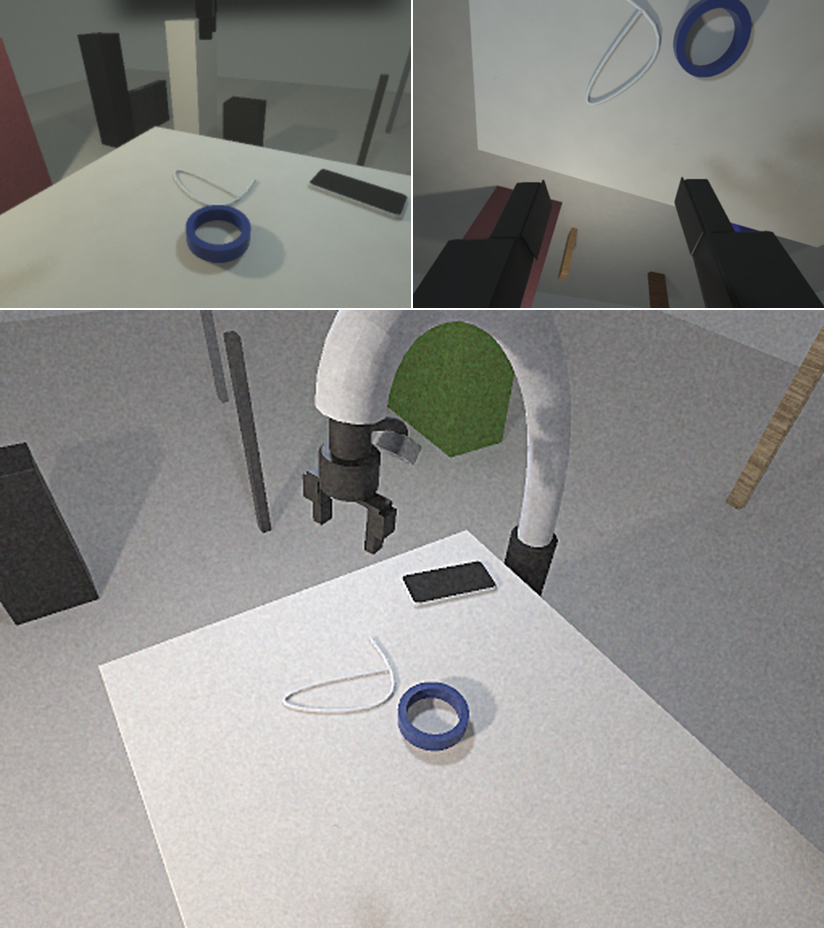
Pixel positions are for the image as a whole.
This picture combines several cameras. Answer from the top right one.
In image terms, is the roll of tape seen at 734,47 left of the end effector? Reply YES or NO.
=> NO
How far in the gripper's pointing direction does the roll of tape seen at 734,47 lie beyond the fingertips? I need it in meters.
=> 0.254
